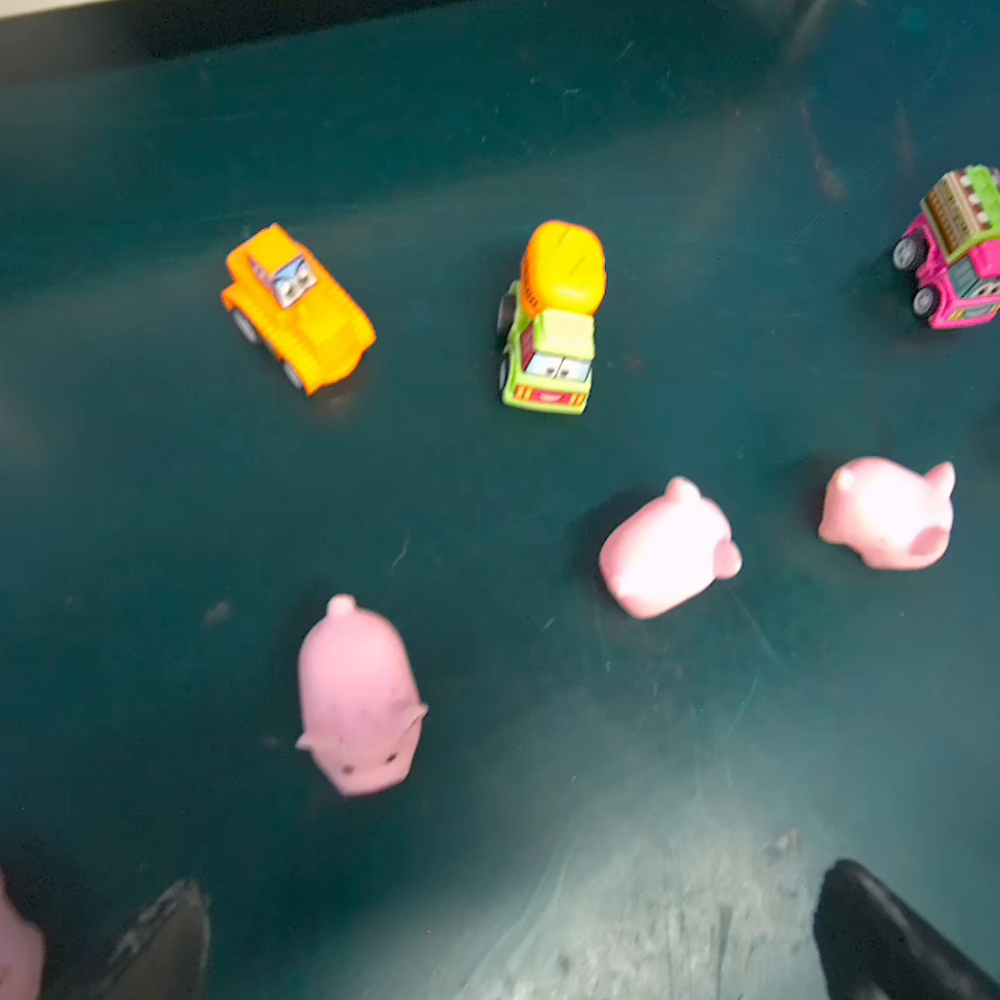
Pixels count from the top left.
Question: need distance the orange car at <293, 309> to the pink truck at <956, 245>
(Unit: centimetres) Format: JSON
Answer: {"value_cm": 25.0}

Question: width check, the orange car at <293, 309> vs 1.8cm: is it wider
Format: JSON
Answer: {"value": true}

